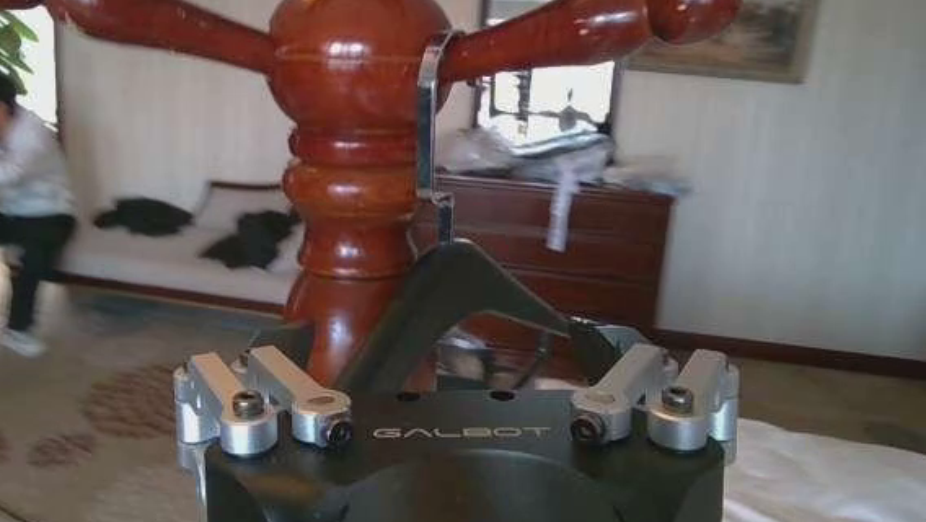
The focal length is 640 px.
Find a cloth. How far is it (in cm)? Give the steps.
Pixel: (141, 216)
Opposite edges: (108, 210), (188, 223)
Apparent size = √((188 - 108)² + (223 - 210)²) = 81 px
True size ≈ 44.3 cm
Distance from the camera = focal length · true size / apparent size = 640 · 44.3 / 81 = 350.0 cm
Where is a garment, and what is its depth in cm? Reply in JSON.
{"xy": [22, 170], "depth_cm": 281.4}
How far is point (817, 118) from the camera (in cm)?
306.0
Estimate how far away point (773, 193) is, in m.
3.152
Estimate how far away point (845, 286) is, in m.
3.164
